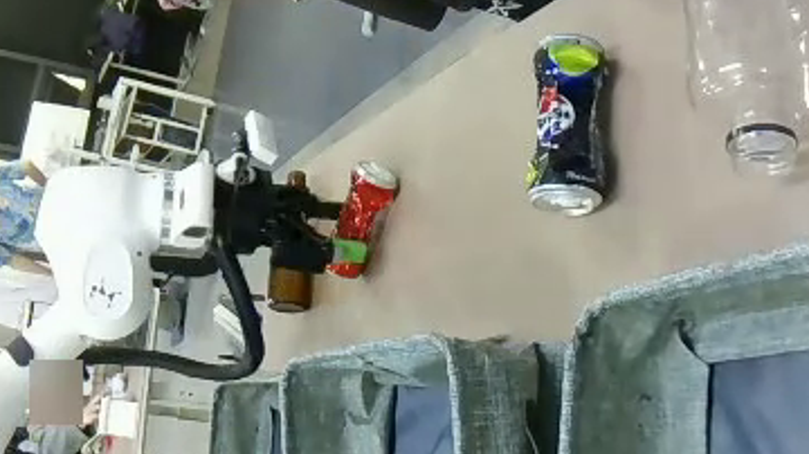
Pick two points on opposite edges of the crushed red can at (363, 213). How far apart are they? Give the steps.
Physical size: about 12.6 cm
Endpoints: (343, 274), (379, 168)
Size in pixels = sqrt((379 - 343)^2 + (274 - 168)^2) = 112 px
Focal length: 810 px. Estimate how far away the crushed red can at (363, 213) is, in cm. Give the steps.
Distance from the camera = focal length * physical size / size in pixels = 810 * 12.6 / 112 = 91.1 cm
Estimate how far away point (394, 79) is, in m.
3.006
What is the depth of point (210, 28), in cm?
585.1
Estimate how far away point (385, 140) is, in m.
0.924
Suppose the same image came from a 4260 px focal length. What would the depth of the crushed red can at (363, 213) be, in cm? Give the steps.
Distance from the camera = focal length * physical size / size in pixels = 4260 * 12.6 / 112 = 479.2 cm
